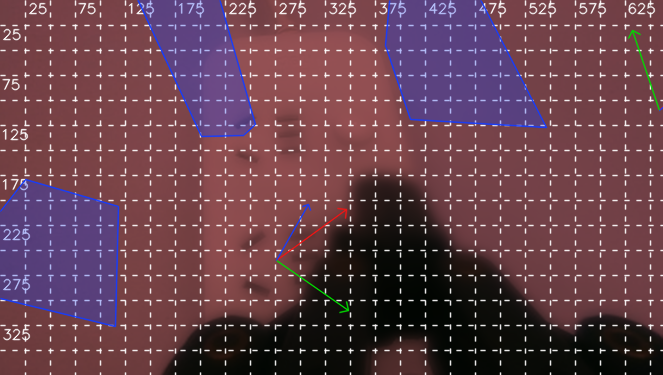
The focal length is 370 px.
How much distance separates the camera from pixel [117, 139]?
152 millimetres

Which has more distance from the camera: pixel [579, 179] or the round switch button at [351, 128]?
Pixel [579, 179]

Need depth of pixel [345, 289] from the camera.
65 millimetres

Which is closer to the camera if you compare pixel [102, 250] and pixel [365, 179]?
Pixel [365, 179]

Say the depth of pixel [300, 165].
117 millimetres

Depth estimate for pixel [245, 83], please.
129 millimetres

